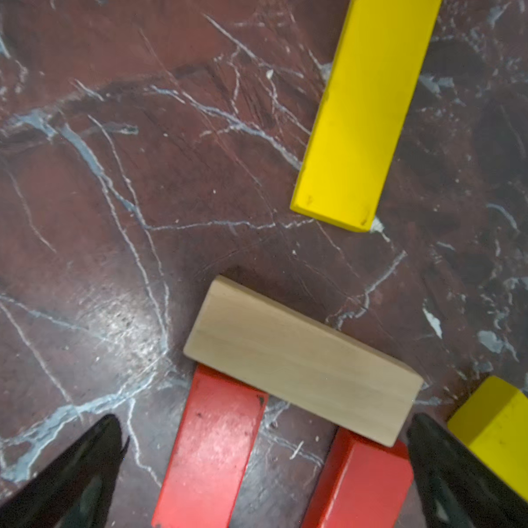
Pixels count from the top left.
Q: Figure out the distance from the fingertips to the yellow bar located at (386, 34). A rough figure will do.
A: 13 cm
Q: Relative to the hand, does the small painted red block located at (225, 405) fall on the left or right?
A: left
